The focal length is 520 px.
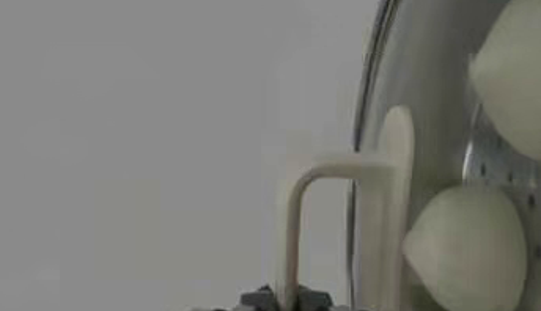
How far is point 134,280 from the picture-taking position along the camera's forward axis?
19.49 inches

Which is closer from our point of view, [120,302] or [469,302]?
[469,302]

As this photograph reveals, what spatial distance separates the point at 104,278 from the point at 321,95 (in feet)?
0.89

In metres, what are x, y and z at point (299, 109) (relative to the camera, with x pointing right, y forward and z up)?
(0.027, 0.480, 0.042)

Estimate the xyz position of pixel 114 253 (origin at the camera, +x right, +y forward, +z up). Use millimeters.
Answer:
(-150, 491, -94)

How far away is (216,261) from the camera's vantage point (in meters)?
0.50

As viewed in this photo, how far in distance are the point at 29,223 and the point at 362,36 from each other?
0.36m

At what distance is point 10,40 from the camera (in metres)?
0.46

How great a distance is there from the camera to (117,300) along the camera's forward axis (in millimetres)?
497

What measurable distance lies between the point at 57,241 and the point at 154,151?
5.06 inches

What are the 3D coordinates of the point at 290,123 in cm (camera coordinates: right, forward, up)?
(1.8, 48.1, 2.9)

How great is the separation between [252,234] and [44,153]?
208 millimetres

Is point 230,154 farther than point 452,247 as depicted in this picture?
Yes

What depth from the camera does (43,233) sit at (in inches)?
19.12

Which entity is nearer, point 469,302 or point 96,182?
point 469,302

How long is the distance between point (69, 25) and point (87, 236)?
7.63 inches

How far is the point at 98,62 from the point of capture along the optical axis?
1.516 ft

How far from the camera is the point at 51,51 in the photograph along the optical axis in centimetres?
45.9

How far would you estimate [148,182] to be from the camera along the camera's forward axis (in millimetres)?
482

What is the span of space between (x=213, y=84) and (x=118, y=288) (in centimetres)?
21.7

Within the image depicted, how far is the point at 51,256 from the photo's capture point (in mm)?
489
